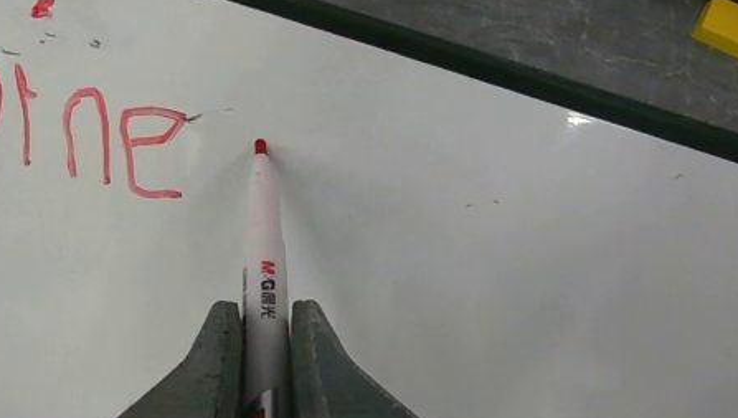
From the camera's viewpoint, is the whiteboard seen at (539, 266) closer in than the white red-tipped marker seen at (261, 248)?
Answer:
no
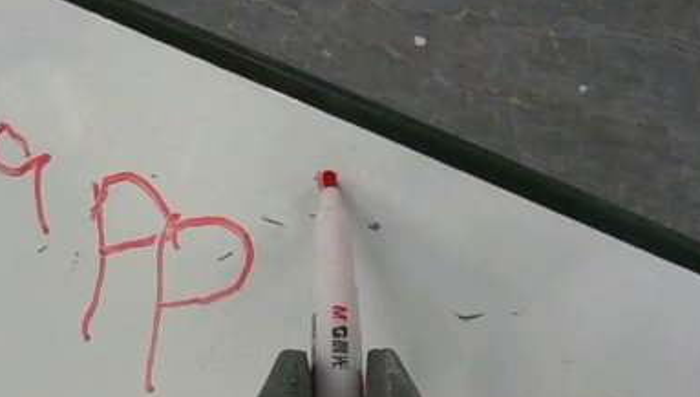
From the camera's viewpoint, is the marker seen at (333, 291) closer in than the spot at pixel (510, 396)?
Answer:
yes
